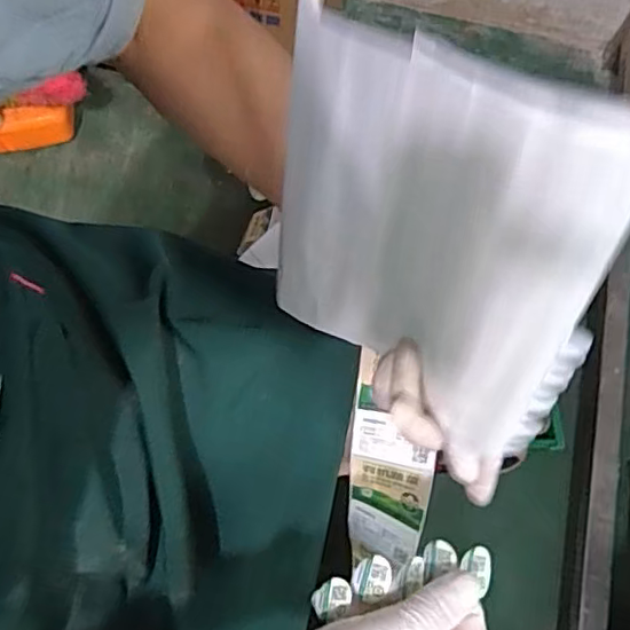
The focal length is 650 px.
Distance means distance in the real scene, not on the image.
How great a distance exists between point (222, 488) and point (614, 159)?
34.8 cm

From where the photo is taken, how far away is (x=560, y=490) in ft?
4.060

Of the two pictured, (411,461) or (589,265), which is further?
(411,461)

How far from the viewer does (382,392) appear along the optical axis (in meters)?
0.394

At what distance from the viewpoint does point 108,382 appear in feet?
1.418

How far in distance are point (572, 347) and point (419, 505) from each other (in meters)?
0.225

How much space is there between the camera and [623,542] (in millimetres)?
1129

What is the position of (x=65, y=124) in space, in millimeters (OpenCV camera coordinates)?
(-507, -388, 1273)

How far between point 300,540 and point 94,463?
0.157m

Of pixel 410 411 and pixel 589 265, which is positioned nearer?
pixel 589 265

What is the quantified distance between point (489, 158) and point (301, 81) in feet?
0.291

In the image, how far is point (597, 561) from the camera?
101.1 cm

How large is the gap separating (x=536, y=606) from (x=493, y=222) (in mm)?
1081

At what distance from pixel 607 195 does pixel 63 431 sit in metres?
0.325

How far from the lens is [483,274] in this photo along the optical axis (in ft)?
0.926

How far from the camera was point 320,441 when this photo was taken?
18.47 inches

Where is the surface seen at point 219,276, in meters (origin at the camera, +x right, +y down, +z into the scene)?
(-0.074, -0.031, 0.498)

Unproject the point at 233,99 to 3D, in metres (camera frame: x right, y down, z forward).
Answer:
(-0.044, -0.117, 0.339)

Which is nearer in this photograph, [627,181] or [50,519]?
[627,181]

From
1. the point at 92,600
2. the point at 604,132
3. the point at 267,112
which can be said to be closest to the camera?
the point at 604,132

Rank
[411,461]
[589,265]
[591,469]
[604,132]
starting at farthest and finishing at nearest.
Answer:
[591,469]
[411,461]
[589,265]
[604,132]

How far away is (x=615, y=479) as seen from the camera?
105.6 cm

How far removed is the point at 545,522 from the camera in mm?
1225
